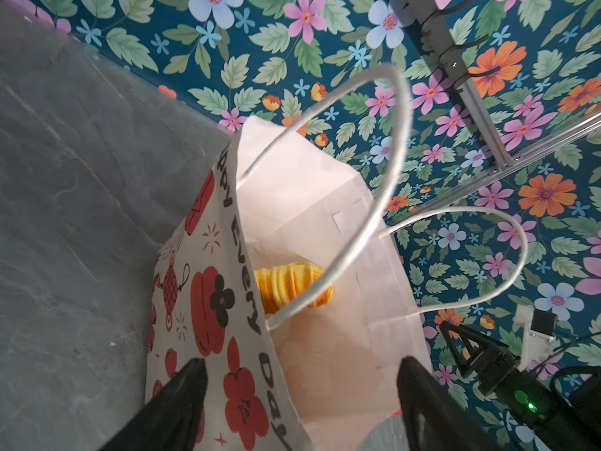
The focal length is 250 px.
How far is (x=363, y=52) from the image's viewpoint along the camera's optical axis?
490mm

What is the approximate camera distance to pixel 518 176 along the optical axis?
74.9cm

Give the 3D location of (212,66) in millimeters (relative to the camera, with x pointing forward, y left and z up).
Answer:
(480, 167, 279)

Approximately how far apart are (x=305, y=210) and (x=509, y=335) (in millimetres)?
742

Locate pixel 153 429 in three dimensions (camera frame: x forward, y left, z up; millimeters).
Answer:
(63, 37, -48)

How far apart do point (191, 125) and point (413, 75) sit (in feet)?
1.537

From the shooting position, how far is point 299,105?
0.564 metres

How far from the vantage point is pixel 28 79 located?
33.4 centimetres

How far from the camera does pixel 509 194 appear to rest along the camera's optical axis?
75.6 cm

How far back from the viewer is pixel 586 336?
1.849ft

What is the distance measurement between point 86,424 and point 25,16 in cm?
52.6

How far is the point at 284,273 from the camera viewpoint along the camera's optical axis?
306mm

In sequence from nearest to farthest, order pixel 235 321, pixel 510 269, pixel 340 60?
pixel 235 321 → pixel 340 60 → pixel 510 269

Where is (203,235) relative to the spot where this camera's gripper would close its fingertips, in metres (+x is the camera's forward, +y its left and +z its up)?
(0.097, 0.074, 0.045)

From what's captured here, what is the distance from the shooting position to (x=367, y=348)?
0.243 m

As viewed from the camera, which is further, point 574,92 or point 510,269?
point 510,269

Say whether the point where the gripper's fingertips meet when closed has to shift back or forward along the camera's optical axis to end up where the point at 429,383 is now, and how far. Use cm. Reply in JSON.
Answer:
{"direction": "back", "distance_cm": 1.9}

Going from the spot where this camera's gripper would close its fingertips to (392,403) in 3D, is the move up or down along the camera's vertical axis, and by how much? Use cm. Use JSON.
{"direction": "down", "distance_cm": 8.8}

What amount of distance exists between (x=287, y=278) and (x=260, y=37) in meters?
0.404

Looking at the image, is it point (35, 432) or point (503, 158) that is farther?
point (503, 158)

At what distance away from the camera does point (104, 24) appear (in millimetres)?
412

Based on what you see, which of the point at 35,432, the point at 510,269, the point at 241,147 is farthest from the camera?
the point at 510,269

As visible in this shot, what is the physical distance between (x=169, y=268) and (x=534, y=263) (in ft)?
2.889

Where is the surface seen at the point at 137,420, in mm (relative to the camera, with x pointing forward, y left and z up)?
(66, 43, -48)

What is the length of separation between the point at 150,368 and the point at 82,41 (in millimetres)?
498

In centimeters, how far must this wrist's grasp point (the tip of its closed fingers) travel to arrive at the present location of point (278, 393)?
3.5

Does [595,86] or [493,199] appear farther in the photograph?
[493,199]
